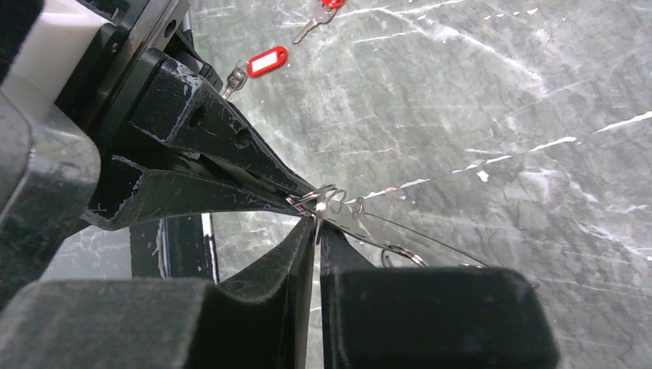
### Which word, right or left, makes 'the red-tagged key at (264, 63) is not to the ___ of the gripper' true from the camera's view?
right

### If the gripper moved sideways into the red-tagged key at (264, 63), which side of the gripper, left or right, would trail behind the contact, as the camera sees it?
right

